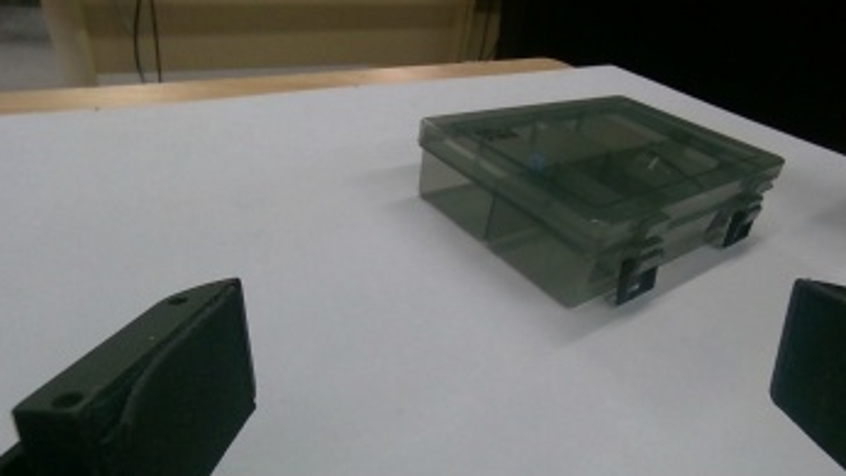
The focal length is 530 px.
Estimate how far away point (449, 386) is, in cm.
20.5
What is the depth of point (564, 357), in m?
0.229
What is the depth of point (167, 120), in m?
0.350
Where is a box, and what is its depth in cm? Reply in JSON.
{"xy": [593, 184], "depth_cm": 27.1}
